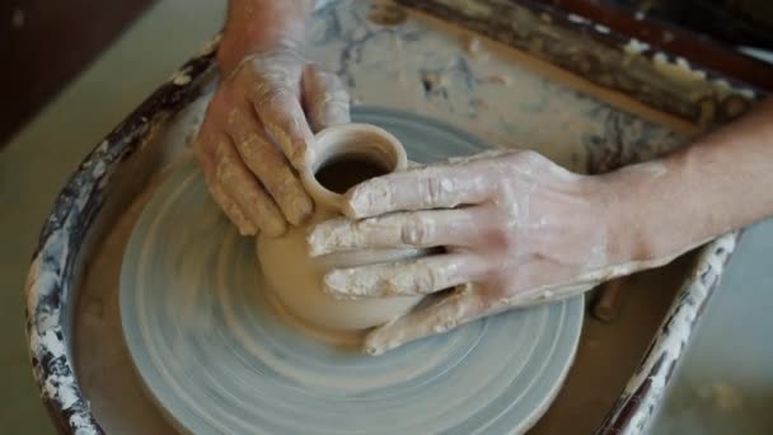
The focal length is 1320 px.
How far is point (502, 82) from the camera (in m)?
1.022
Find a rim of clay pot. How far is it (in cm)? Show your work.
Location: (352, 148)
Edges: (301, 177), (396, 138)
Size in pixels = sqrt((396 - 301)^2 + (177 - 138)^2) = 103 px
Real size ≈ 6.1 cm
Depth = focal length * real size / size in pixels = 1320 * 6.1 / 103 = 78.2 cm
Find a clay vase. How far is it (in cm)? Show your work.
Location: (326, 190)
Edges: (315, 327), (356, 124)
Size in pixels = sqrt((356 - 315)^2 + (327 - 124)^2) = 207 px
Real size ≈ 12.4 cm
Depth = focal length * real size / size in pixels = 1320 * 12.4 / 207 = 79.1 cm
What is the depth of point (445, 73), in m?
1.029
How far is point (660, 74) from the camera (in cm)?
98.8
